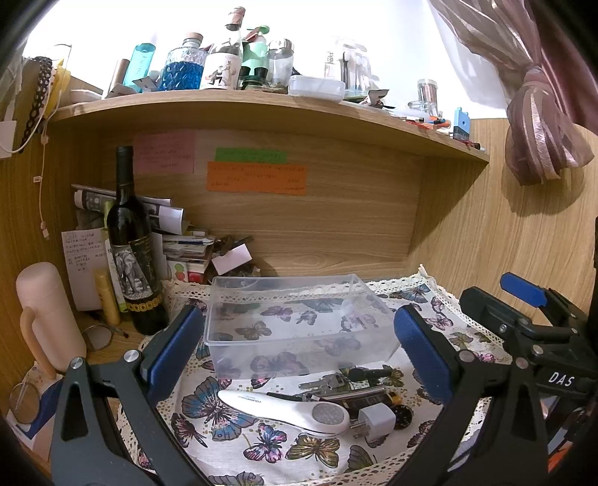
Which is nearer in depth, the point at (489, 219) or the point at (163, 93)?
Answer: point at (163, 93)
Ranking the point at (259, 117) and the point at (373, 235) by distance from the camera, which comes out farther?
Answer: point at (373, 235)
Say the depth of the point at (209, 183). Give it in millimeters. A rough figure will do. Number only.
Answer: 431
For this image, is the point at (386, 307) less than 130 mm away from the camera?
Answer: no
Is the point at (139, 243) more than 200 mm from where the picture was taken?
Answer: yes
